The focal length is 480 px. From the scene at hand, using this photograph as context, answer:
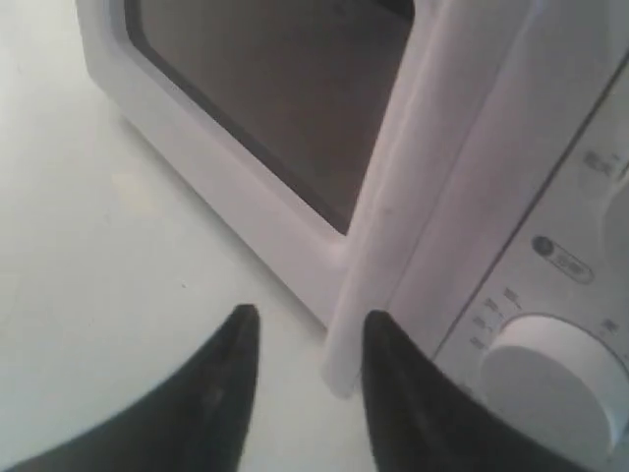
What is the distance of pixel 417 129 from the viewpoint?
137 mm

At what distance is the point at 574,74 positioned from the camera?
0.387 feet

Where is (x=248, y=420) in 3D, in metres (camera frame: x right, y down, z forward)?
(-0.014, 0.044, 0.106)

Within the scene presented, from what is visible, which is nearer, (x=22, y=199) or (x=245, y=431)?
(x=245, y=431)

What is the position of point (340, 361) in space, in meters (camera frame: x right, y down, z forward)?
(0.012, 0.063, 0.212)

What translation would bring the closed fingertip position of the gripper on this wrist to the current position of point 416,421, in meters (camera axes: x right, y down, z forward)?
(0.016, -0.002, -0.048)

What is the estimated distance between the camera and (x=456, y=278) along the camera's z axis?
167 millimetres

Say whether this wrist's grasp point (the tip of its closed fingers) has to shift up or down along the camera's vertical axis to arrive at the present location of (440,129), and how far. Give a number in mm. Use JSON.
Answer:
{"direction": "up", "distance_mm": 56}

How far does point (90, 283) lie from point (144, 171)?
3.94 inches

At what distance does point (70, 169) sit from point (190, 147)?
94 millimetres

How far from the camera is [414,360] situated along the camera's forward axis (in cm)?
9.1

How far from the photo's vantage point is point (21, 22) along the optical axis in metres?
0.45

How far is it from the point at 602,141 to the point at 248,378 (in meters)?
0.10

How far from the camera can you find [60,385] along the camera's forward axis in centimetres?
23.6

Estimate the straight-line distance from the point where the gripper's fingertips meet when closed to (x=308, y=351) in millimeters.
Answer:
159

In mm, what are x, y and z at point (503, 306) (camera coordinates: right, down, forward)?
(62, 29, 159)

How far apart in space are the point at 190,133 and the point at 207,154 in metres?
0.02

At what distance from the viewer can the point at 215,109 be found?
0.29m

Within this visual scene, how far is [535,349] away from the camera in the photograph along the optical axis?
0.15 metres

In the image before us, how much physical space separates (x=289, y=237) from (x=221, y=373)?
0.18 meters

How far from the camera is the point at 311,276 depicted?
257 millimetres

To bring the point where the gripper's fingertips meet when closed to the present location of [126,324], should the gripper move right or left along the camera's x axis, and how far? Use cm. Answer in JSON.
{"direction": "left", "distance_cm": 10.1}

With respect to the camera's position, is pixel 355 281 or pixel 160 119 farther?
pixel 160 119

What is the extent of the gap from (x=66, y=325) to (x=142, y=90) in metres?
0.16

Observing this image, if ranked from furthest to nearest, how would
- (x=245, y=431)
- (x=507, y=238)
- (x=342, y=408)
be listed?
(x=342, y=408), (x=507, y=238), (x=245, y=431)

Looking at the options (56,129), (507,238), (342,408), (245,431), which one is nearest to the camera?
(245,431)

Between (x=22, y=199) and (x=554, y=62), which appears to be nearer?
(x=554, y=62)
